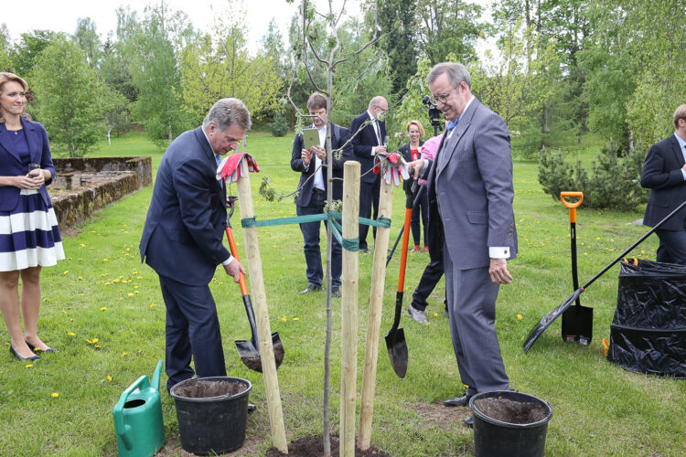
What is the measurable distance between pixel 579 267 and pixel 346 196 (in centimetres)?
619

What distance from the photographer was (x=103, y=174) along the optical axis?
49.0 feet

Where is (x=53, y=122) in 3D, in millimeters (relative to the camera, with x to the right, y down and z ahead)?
(-11604, -4235, 20891)

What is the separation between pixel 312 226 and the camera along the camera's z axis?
6129 mm

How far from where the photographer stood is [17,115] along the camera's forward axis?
4.19 metres

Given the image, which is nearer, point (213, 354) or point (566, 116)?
point (213, 354)

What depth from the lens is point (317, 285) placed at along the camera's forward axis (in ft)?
20.9

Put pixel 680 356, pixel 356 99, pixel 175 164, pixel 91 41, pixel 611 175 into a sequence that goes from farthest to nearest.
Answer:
pixel 91 41 → pixel 356 99 → pixel 611 175 → pixel 680 356 → pixel 175 164

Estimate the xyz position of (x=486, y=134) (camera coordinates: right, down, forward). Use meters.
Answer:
(0.86, -0.56, 3.12)

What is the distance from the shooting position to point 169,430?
130 inches

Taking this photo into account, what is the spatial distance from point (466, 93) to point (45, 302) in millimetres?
4931

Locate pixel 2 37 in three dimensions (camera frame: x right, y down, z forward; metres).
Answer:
(-33.97, -19.11, 51.97)

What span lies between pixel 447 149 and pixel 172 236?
182cm

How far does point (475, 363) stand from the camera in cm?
329

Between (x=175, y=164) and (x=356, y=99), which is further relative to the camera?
(x=356, y=99)

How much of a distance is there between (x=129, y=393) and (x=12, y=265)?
1889 mm

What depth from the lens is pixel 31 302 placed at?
14.1 feet

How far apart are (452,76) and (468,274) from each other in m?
1.25

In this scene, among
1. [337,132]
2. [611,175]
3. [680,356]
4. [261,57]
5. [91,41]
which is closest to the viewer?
[680,356]

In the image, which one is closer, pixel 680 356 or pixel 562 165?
pixel 680 356

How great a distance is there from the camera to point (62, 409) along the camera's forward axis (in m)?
3.52

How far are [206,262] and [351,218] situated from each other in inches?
52.3

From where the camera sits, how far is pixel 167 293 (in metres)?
3.44
